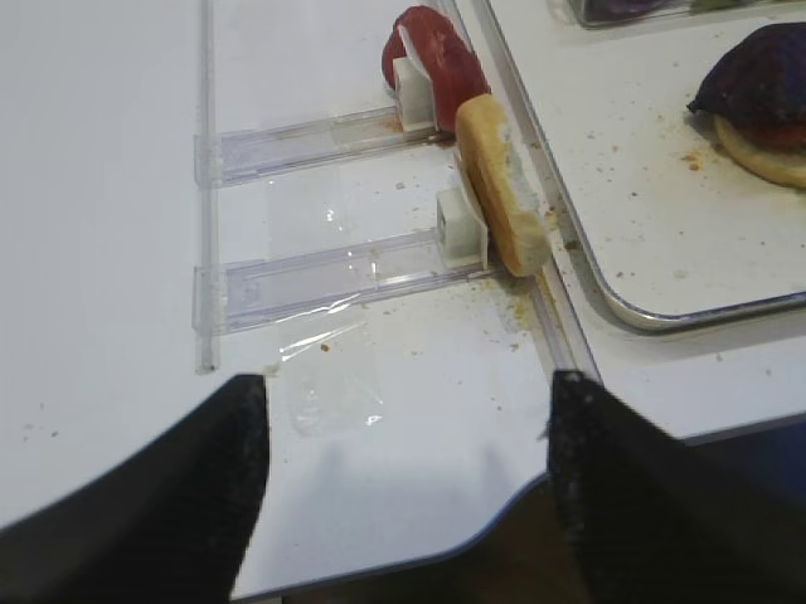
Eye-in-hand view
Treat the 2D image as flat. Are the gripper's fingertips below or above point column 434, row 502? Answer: above
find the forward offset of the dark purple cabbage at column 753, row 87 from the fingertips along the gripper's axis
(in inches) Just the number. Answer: 9.0
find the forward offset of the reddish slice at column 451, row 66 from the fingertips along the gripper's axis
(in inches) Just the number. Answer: 10.0
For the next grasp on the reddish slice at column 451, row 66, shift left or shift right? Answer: right
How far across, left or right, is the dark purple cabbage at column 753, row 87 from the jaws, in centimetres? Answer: 18.1 to the right
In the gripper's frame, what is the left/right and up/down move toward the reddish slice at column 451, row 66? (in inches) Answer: 1.1 to the right and 2.1 up
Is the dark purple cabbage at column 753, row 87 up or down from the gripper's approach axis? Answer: up
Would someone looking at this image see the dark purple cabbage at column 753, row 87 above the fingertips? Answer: yes
